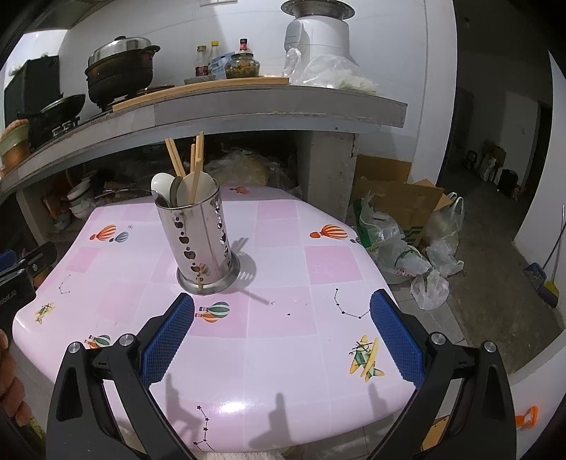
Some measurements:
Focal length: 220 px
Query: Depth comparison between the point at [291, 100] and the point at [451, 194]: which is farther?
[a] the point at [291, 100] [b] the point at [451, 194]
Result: b
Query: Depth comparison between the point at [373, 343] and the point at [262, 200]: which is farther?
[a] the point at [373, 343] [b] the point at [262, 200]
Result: b
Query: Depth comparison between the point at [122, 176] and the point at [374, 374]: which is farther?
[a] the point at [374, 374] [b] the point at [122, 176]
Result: b
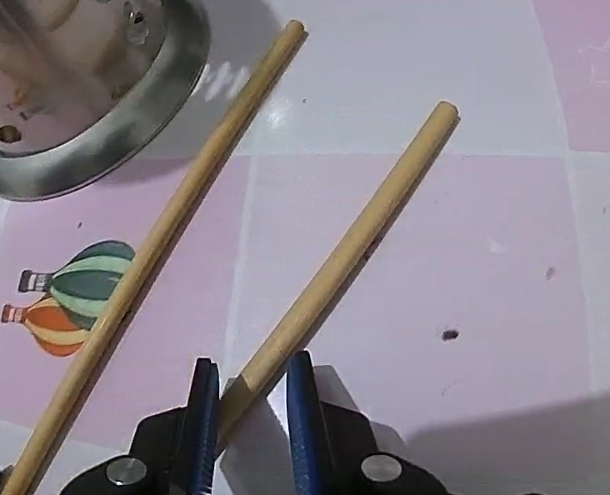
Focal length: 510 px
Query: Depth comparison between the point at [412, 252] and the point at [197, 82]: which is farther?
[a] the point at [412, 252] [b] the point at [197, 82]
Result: b
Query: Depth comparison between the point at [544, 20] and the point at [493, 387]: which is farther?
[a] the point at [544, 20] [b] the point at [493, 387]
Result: a
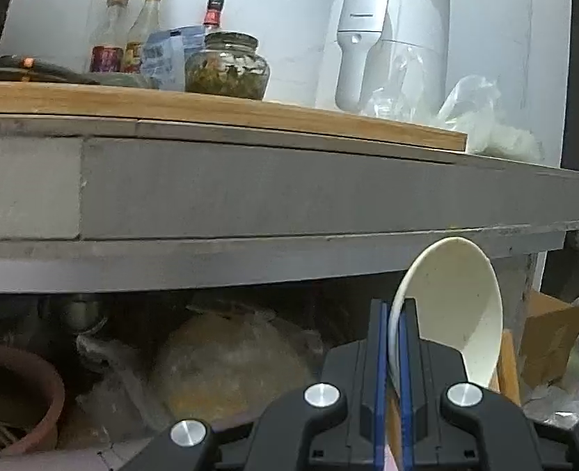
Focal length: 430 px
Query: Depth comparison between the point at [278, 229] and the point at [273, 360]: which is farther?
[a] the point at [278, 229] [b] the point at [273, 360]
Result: b
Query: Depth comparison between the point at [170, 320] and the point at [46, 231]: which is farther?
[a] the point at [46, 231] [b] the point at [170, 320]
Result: b
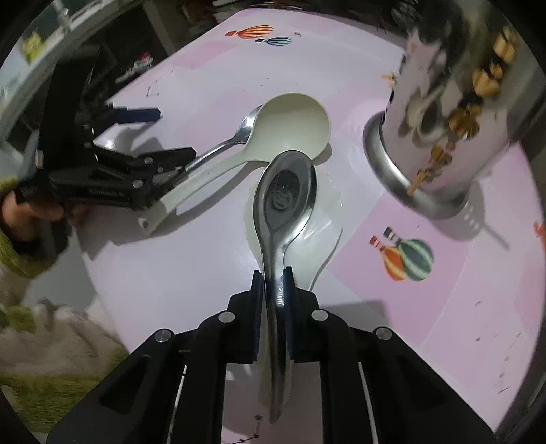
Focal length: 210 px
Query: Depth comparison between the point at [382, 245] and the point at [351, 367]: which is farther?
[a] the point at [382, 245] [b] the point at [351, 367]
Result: a
